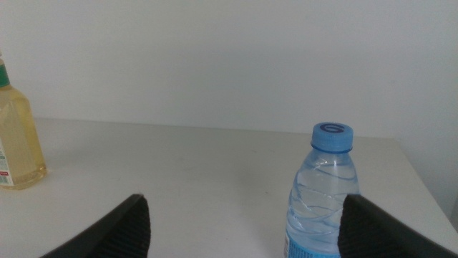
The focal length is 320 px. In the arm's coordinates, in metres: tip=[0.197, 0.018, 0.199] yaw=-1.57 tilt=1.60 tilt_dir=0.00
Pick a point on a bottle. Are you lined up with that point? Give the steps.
Bottle: pixel (326, 178)
Going straight down, the gripper lands: below the picture
Gap right in the picture ≈ 0.066 m
Gap up in the picture ≈ 0.122 m
Picture right, in the arm's axes = (cos(yaw), sin(yaw)) = (cos(-1.57), sin(-1.57)) = (0.001, -1.000)
Picture up, in the arm's axes = (-sin(yaw), cos(yaw)) = (1.000, 0.001)
Move = gap right * picture right + gap up * picture up = 0.066 * (0.001, -1.000) + 0.122 * (1.000, 0.001) = (0.122, -0.066) m
New position = tip + move = (0.197, 0.018) + (0.122, -0.066) = (0.319, -0.048) m
Length of the move = sqrt(0.122^2 + (-0.066)^2) = 0.139 m
Lined up (within 0.02 m)? 0.139 >= 0.02, so no
